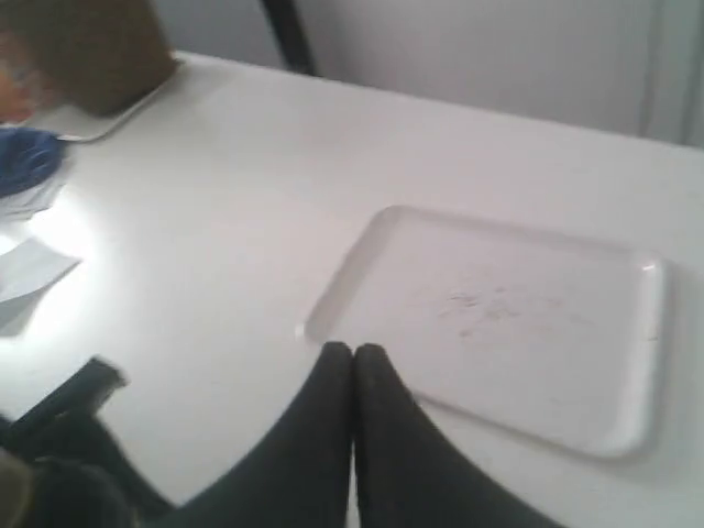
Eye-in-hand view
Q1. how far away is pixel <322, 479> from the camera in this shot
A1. 0.068 metres

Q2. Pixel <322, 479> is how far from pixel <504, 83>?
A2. 1.142 metres

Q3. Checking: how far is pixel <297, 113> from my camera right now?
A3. 0.764 metres

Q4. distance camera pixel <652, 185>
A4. 0.527 metres

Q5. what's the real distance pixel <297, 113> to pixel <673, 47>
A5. 0.617 metres

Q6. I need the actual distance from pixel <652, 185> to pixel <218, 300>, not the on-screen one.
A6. 0.432 metres

